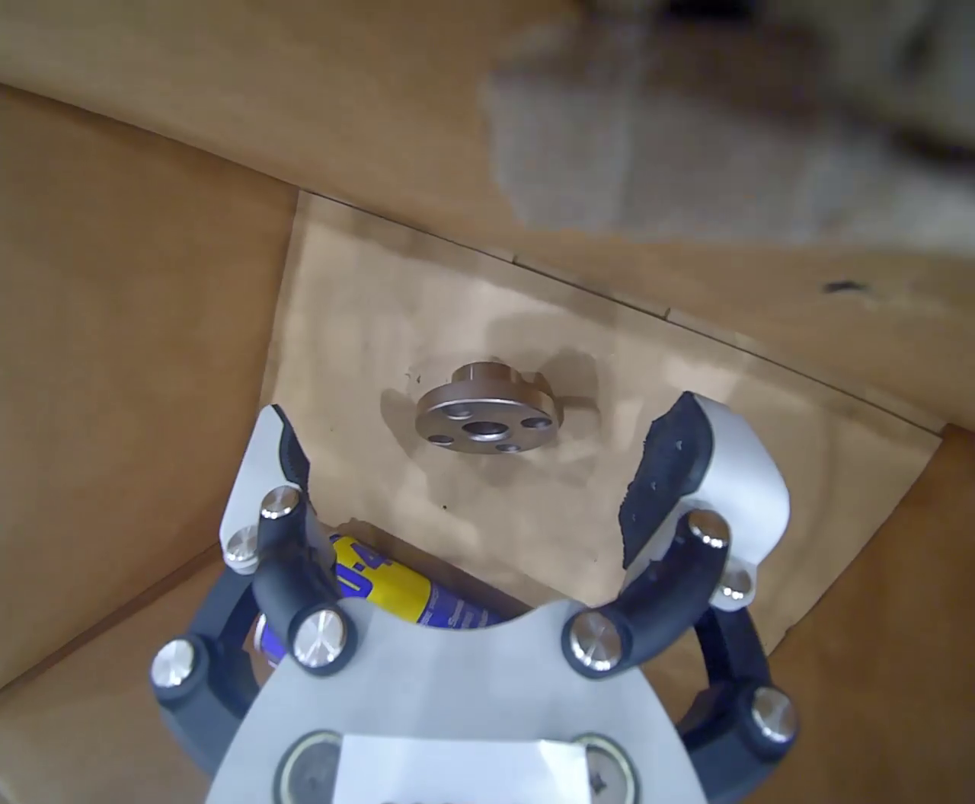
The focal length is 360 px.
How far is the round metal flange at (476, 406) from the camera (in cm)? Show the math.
Real span ≈ 5.1 cm
Opposite edges: (417, 404), (558, 410)
Span in pixels = √((558 − 417)² + (410 − 404)²) = 141 px
Depth = focal length × real span ÷ span in pixels = 360 × 5.1 ÷ 141 = 13.0 cm
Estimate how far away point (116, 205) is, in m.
0.106
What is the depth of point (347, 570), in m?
0.166
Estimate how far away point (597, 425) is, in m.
0.153
